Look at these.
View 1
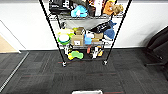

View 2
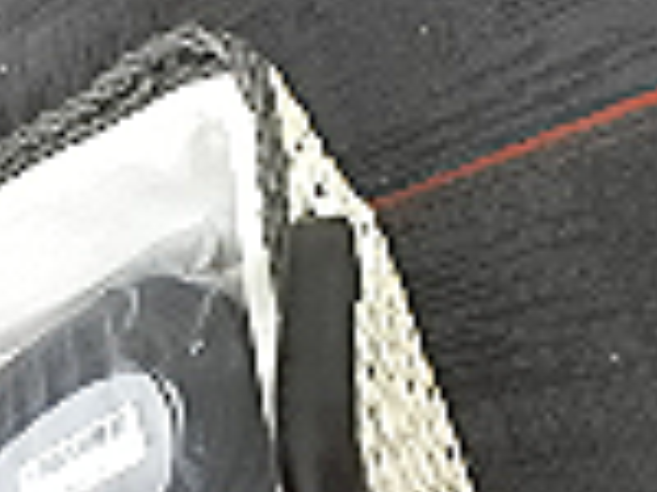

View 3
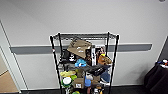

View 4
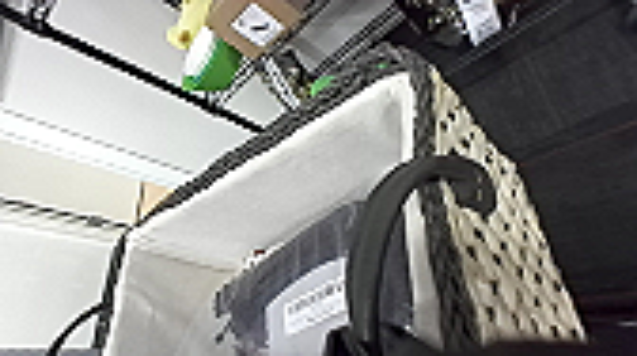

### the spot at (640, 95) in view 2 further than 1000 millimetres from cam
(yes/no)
no

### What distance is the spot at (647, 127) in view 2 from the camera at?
443 millimetres

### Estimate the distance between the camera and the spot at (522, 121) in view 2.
471 millimetres

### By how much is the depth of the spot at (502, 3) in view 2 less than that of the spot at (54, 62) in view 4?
218 millimetres

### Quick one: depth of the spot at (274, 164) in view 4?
244 millimetres

